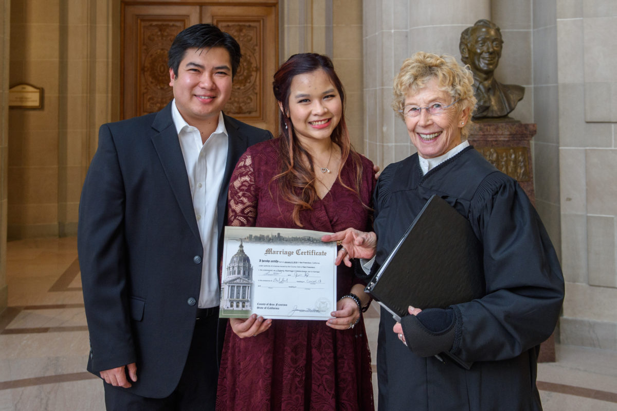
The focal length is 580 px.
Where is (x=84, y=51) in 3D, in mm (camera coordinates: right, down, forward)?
(-3202, -2194, 8281)

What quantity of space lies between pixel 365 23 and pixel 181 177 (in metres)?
5.00

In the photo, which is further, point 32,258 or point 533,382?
point 32,258

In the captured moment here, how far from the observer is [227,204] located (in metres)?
2.13

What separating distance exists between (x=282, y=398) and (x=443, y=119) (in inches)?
42.4

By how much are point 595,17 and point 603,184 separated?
129 centimetres

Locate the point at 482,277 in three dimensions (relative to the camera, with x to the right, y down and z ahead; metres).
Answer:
(0.50, 0.20, 1.65)

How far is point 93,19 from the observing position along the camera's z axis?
8258 mm

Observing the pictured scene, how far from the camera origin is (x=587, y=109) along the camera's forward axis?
14.8ft

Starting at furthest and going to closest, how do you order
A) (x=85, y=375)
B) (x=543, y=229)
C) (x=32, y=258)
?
(x=32, y=258), (x=85, y=375), (x=543, y=229)

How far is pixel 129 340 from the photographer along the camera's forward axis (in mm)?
1975

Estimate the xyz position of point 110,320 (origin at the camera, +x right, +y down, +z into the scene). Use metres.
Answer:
(-0.66, 0.39, 1.95)

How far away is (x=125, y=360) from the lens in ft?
6.41

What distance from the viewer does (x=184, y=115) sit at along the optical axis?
217 cm

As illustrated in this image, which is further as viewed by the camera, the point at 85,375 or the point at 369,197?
the point at 85,375

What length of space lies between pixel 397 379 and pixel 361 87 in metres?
6.21

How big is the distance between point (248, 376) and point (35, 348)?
122 inches

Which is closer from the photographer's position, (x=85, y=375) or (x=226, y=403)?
(x=226, y=403)

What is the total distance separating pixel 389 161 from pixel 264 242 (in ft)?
13.3

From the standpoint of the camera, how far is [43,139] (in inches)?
332

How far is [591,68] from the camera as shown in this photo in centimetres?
449

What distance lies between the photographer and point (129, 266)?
2061 millimetres

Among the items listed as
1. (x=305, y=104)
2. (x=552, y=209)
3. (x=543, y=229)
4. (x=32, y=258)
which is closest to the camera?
(x=543, y=229)
